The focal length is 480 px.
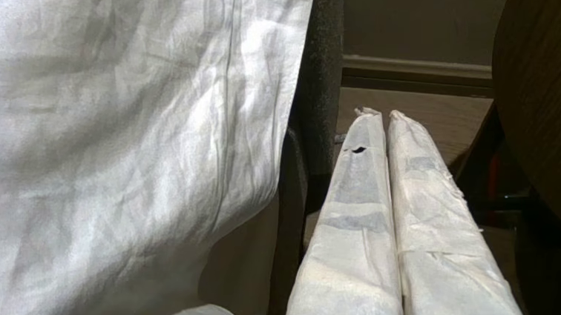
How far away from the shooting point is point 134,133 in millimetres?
192

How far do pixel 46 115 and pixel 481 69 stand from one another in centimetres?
99.0

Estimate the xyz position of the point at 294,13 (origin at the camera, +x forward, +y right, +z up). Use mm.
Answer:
(249, 8, 74)

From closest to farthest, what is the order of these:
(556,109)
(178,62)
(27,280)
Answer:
(27,280) < (178,62) < (556,109)

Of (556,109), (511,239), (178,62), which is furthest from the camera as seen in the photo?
(511,239)

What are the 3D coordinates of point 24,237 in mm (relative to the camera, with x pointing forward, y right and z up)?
(154, -76, -24)

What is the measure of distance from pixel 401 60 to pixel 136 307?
0.915 meters

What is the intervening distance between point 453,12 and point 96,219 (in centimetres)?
83.2

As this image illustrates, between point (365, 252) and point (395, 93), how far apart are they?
1.063 m

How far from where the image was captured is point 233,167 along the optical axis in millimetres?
223

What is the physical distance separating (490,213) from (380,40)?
0.412 meters

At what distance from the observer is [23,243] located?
0.154m

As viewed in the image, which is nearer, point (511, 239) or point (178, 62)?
point (178, 62)

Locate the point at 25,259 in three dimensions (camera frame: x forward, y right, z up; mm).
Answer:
(153, -75, -30)

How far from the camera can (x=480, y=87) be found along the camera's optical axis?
103.6cm

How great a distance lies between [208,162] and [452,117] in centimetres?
96.1

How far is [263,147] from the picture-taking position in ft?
0.794

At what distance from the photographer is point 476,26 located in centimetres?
87.8

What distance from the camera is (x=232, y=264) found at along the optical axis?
34.0 centimetres

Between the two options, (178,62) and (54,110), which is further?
(178,62)

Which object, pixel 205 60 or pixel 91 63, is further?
pixel 205 60

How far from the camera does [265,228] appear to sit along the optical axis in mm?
409

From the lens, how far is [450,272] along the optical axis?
0.079 metres
